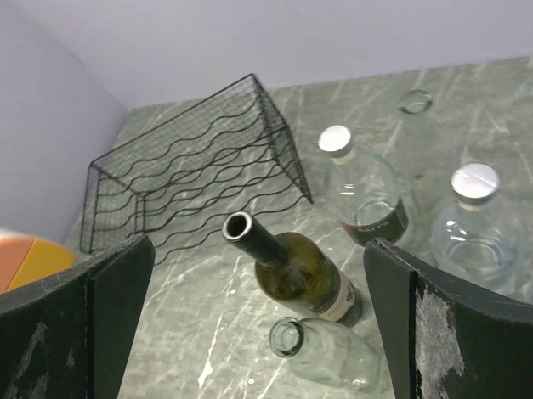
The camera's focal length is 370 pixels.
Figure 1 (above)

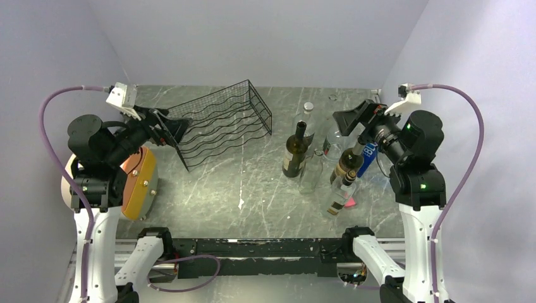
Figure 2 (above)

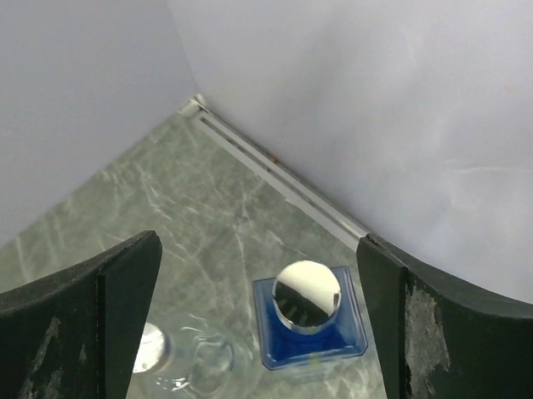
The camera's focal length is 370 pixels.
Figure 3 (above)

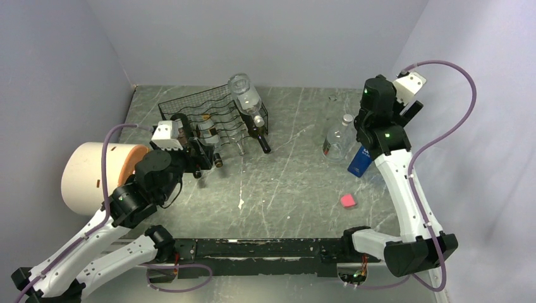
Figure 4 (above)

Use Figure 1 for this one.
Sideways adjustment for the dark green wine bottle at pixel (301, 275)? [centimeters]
right by 3.3
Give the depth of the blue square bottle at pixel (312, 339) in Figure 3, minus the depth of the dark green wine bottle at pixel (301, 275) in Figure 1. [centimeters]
-16.3
